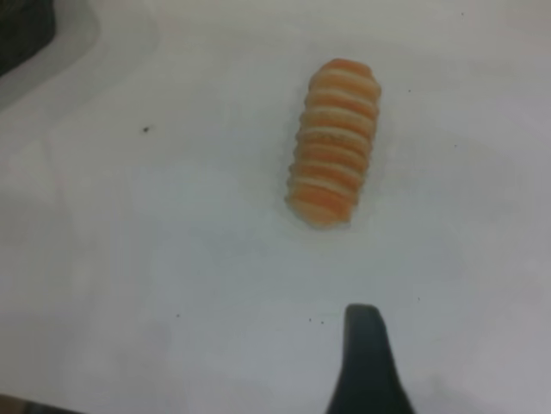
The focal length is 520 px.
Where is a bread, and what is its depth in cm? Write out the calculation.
Location: (334, 141)
Endpoints: (316, 226), (351, 60)
Apparent size = √((351 - 316)² + (226 - 60)²) = 170 px
Actual size ≈ 14.9 cm
Depth = focal length × actual size / apparent size = 520 × 14.9 / 170 = 45.6 cm
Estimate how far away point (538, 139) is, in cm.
45.6
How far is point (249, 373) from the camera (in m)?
0.41
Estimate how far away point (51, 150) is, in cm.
48.4
